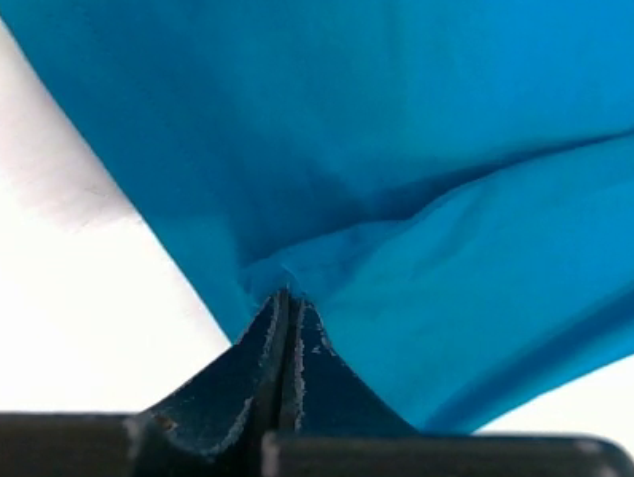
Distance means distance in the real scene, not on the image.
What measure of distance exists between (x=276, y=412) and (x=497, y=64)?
127mm

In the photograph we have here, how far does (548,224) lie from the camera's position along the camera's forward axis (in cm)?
20.5

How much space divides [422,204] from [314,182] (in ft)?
0.117

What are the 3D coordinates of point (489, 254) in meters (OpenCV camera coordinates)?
(0.057, 0.005, 0.205)

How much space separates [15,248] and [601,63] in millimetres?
173

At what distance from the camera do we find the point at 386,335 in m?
0.213

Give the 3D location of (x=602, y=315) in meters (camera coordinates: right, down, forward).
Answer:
(0.107, 0.029, 0.232)

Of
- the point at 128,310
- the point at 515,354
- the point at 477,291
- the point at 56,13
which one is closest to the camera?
the point at 56,13

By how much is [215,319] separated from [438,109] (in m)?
0.092

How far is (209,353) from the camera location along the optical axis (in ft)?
0.657

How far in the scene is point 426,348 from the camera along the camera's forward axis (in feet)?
0.727

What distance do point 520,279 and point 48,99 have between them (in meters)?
0.157

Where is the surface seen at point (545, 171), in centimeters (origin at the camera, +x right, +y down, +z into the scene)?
(7.1, -2.1, 19.3)

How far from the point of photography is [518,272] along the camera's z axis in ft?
0.694

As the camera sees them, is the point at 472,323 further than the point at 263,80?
Yes

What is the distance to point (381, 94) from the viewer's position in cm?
16.9

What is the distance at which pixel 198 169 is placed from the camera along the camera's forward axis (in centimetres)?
16.7

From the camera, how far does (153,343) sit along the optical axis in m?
0.193

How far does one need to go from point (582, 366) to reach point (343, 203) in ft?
0.408

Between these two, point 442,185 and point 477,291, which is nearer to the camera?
point 442,185

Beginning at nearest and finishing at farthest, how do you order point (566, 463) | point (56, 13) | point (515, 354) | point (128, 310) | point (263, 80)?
1. point (566, 463)
2. point (56, 13)
3. point (263, 80)
4. point (128, 310)
5. point (515, 354)

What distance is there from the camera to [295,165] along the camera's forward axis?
0.173 metres

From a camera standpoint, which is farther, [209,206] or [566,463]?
[209,206]
